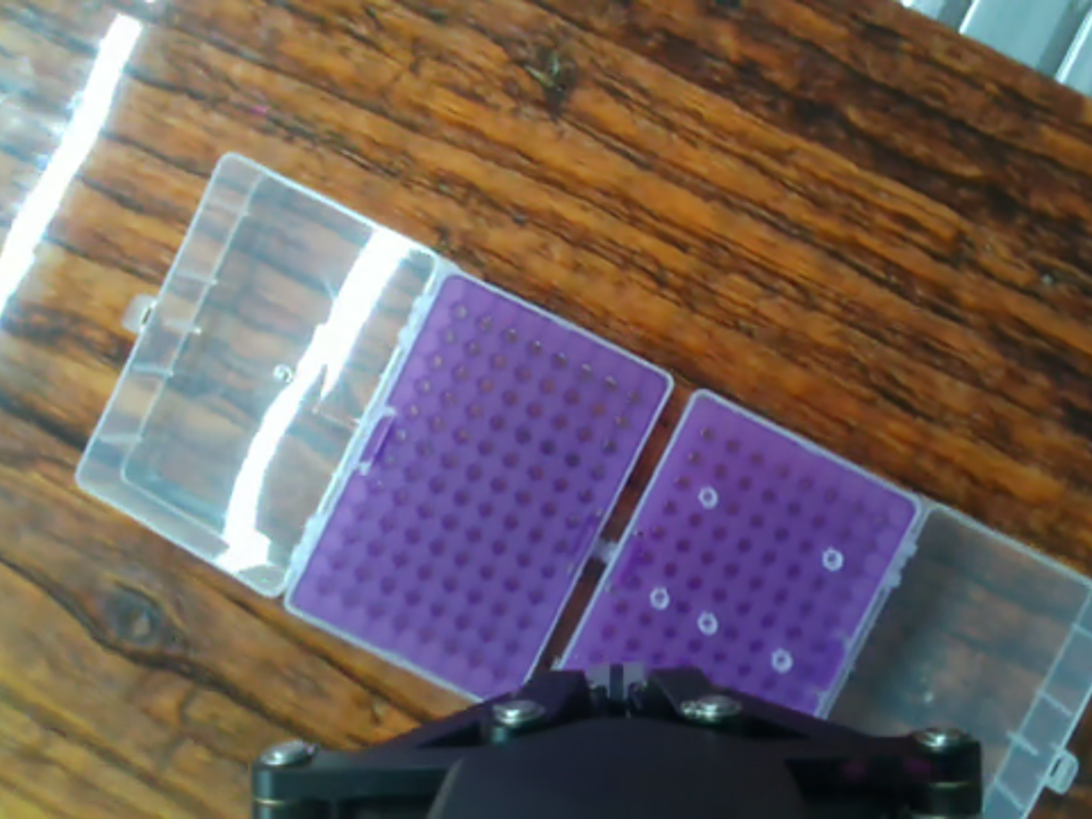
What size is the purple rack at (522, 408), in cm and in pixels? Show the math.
Actual size ≈ 12.2 cm
Opposite edges: (397, 660), (563, 320)
Size in the image = √((563 − 397)² + (660 − 320)²) = 378 px
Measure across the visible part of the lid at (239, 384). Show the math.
Actual size ≈ 13.1 cm
Opposite edges: (161, 534), (334, 206)
Size in the image = √((334 − 161)² + (534 − 206)²) = 371 px
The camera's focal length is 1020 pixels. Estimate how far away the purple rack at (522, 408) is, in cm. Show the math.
Distance from the camera = focal length × actual size / size in the image = 1020 × 12.2 / 378 = 32.9 cm
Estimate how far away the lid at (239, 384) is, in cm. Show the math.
Distance from the camera = focal length × actual size / size in the image = 1020 × 13.1 / 371 = 36.0 cm
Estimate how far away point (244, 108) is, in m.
0.371
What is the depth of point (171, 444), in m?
0.373
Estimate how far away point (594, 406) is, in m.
0.330
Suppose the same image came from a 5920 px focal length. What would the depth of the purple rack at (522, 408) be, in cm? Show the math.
Distance from the camera = focal length × actual size / size in the image = 5920 × 12.2 / 378 = 191.1 cm
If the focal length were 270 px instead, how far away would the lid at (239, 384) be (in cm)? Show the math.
Distance from the camera = focal length × actual size / size in the image = 270 × 13.1 / 371 = 9.5 cm
